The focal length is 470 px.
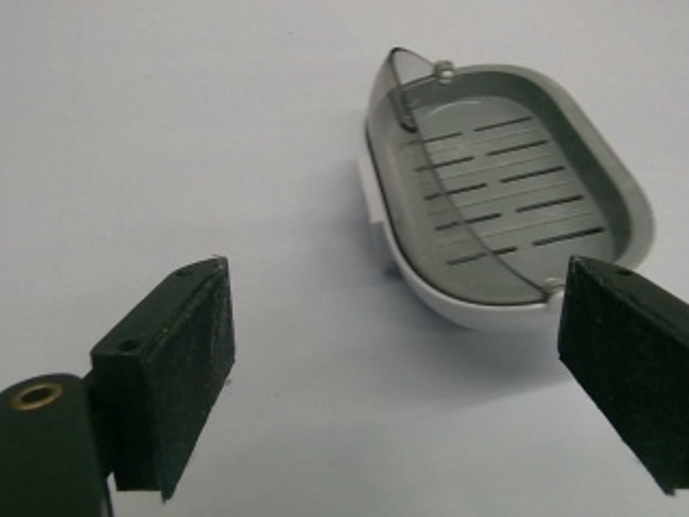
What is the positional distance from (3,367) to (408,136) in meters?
0.166

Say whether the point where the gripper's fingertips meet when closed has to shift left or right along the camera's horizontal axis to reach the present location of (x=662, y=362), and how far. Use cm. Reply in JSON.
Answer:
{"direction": "right", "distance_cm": 3.8}

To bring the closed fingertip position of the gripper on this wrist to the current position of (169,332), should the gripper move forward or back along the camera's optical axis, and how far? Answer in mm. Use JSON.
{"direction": "back", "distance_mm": 42}

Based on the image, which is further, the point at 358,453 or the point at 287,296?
the point at 287,296

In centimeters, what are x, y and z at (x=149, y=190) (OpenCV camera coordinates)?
(-8.5, -3.0, 20.4)

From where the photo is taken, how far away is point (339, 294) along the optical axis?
18.1 cm

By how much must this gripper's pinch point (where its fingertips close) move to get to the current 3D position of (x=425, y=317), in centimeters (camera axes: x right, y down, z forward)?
(2.0, 1.6, 6.6)

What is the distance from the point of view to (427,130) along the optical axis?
204mm

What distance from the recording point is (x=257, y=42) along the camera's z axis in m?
0.294

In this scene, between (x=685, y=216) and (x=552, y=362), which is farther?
(x=685, y=216)

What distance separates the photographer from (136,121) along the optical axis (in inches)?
9.18

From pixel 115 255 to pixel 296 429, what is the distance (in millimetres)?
98

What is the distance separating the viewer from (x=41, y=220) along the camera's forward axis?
0.614 feet

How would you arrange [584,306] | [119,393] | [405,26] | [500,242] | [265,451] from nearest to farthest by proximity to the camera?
1. [119,393]
2. [584,306]
3. [265,451]
4. [500,242]
5. [405,26]

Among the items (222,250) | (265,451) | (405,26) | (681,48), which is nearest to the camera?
(265,451)

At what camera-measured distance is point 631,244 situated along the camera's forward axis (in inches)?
5.70

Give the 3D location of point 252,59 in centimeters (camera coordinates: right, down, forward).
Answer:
(-5.5, -12.1, 28.2)

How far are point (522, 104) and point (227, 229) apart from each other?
0.454ft

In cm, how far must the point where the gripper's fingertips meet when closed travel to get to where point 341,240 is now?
8.8

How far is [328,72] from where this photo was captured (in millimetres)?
281

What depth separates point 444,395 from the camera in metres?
0.160

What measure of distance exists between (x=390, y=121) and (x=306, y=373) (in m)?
0.107

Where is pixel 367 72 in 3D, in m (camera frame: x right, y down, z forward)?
(0.014, -0.115, 0.286)

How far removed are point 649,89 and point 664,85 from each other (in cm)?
1.6

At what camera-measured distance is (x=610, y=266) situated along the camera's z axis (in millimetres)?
92

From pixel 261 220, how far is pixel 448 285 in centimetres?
9.0

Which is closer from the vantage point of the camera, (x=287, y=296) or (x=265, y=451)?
(x=265, y=451)
